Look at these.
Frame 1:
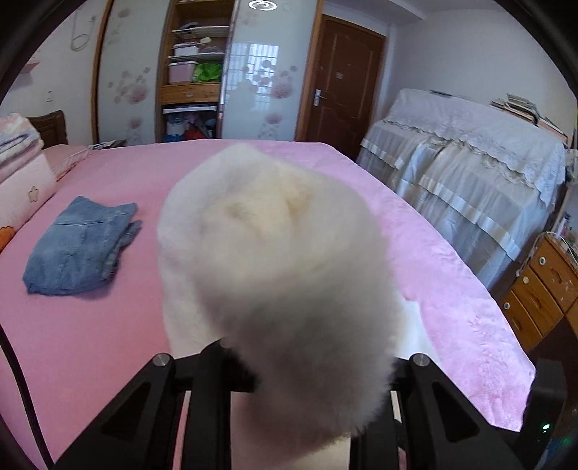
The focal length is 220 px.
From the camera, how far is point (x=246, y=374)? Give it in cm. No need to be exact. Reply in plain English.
About 7 centimeters.

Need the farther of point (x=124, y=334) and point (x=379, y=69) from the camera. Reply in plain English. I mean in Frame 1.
Point (x=379, y=69) is further away.

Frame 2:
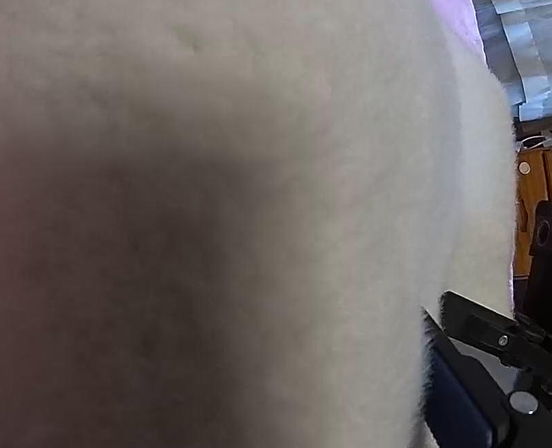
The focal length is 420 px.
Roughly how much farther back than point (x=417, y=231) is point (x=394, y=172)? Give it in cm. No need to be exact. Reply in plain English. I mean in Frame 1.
Something like 80 centimeters.

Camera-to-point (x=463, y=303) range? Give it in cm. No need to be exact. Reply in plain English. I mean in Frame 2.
Looks like 18 centimeters.

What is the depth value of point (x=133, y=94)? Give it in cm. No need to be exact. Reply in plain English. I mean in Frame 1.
The depth is 131 centimeters.

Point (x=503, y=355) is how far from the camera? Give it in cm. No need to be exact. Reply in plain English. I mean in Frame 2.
17 centimeters.

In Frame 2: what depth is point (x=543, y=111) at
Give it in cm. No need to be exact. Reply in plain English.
I'd estimate 94 centimeters.

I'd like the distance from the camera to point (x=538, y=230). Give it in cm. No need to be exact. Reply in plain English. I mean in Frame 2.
Approximately 25 centimeters.

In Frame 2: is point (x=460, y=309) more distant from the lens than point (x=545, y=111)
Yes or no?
no

